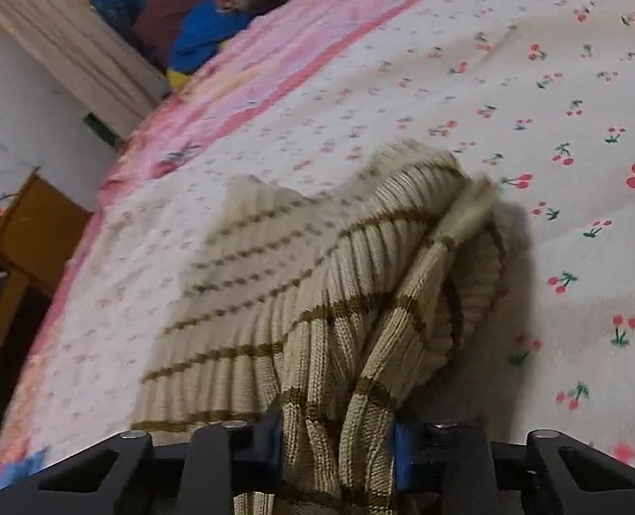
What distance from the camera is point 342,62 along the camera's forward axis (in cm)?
48.8

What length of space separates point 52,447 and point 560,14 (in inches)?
25.96

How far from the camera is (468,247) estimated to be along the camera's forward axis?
15.6cm

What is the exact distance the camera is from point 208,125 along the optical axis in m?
0.717

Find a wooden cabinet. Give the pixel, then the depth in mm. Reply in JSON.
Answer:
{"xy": [0, 299], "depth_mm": 1195}

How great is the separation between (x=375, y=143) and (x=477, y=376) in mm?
214

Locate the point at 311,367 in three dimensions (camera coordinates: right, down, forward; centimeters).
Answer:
(-0.2, 2.8, 11.5)

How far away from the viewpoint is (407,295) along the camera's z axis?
12.5 cm

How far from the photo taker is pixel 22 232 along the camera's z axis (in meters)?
1.337

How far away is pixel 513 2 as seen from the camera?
1.099 feet

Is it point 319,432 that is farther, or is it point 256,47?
point 256,47

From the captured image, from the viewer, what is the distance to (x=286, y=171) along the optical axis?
0.418 m

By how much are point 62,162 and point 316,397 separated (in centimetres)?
248.1

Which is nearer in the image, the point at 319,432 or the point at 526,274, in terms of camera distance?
the point at 319,432

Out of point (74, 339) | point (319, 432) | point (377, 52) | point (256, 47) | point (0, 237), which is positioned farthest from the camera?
point (0, 237)

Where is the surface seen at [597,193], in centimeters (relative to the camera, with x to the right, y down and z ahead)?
(12.8, -3.2, 18.7)

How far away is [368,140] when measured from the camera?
1.159 feet

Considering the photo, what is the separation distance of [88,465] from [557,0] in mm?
405
